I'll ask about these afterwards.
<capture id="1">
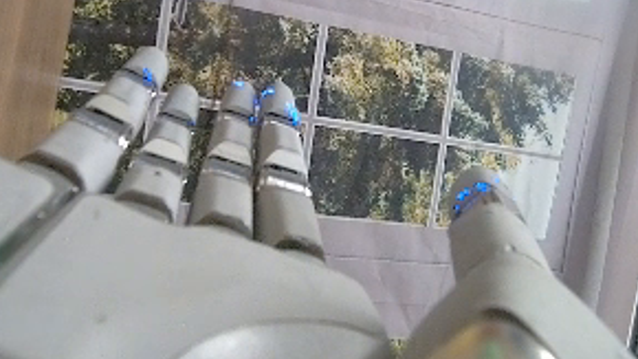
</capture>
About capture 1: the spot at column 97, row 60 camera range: 21.9 inches
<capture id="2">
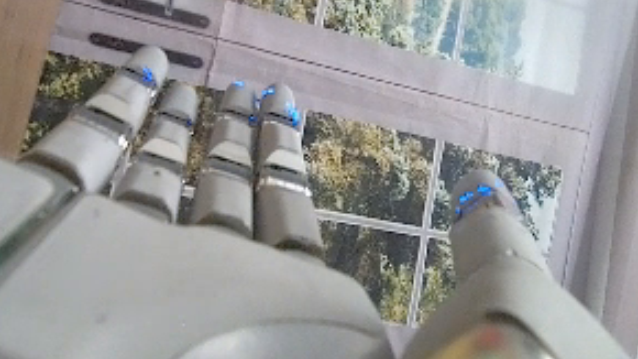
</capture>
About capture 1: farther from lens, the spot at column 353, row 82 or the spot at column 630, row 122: The spot at column 630, row 122
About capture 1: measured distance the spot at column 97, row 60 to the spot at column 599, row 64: 27.9 inches
